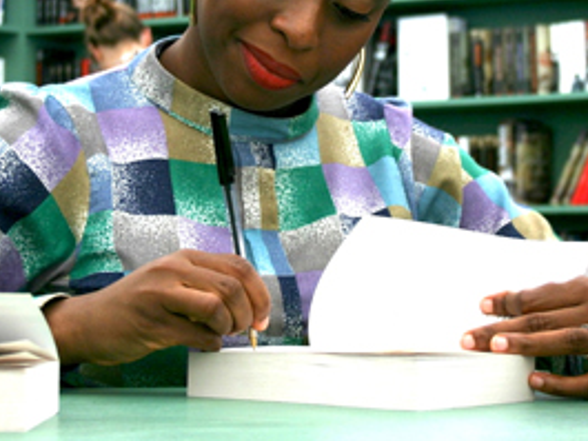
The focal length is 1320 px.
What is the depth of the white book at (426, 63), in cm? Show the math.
Opposite edges: (422, 15), (424, 101)
Actual size: about 30.6 cm
Size in the image = sqrt((424 - 422)^2 + (101 - 15)^2) = 86 px
Distance = focal length * actual size / size in the image = 1320 * 30.6 / 86 = 469.7 cm
